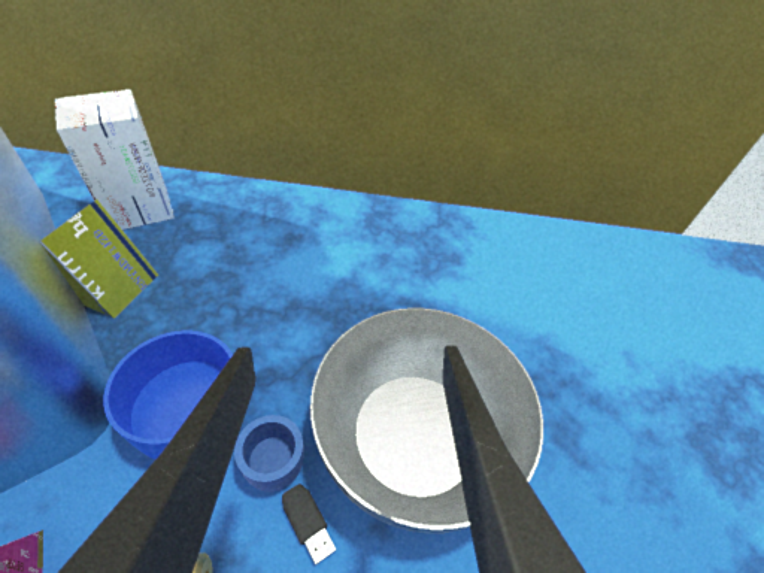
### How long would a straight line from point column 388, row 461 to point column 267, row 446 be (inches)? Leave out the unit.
2.9

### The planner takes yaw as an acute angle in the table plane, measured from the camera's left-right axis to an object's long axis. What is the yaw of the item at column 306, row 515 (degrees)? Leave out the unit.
56

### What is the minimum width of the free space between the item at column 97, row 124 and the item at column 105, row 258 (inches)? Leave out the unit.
1.7

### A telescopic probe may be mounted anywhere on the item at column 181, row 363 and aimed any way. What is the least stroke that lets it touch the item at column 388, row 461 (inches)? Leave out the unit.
1.8

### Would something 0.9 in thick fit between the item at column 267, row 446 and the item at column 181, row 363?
Nope.

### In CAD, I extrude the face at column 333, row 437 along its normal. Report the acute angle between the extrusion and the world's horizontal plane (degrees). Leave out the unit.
42

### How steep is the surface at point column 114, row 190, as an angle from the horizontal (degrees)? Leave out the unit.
90

